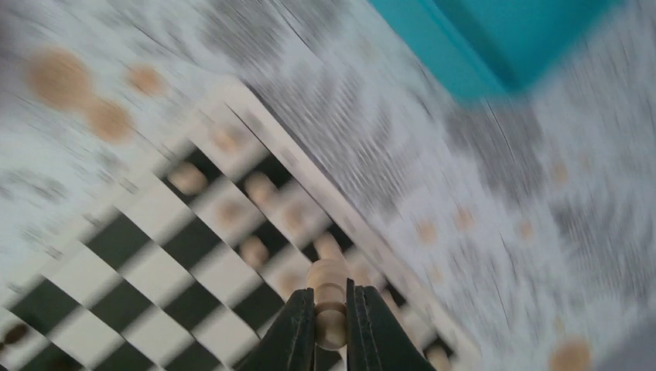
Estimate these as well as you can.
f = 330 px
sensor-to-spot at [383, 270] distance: 0.282 m
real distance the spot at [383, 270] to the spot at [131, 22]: 0.264 m
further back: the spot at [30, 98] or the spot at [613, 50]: the spot at [613, 50]
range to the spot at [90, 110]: 0.229 m
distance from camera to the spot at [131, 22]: 0.224 m
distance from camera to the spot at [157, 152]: 0.240 m
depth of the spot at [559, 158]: 0.291 m
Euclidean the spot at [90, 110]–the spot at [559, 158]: 0.376 m
